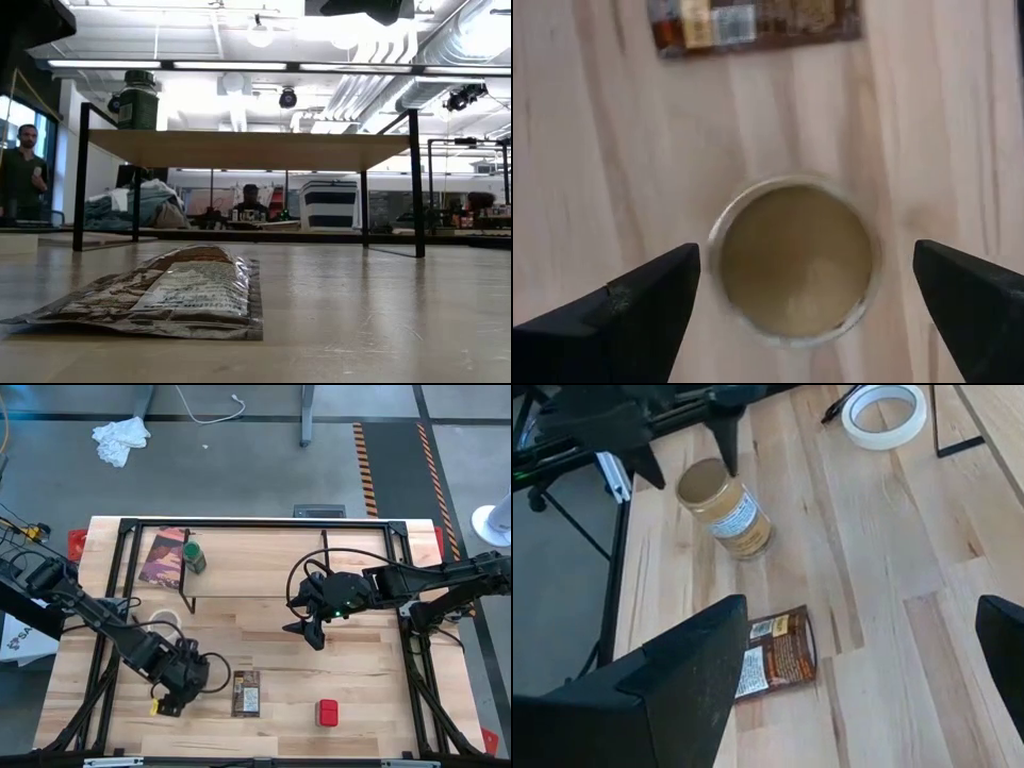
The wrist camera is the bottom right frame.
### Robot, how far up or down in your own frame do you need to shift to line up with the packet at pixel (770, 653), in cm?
down 17.8

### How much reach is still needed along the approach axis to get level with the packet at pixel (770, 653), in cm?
22.9

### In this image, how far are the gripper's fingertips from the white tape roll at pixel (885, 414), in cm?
44.6

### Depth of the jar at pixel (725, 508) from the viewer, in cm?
38.2

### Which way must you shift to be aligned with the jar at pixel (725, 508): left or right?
left

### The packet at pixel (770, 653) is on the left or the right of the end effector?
left

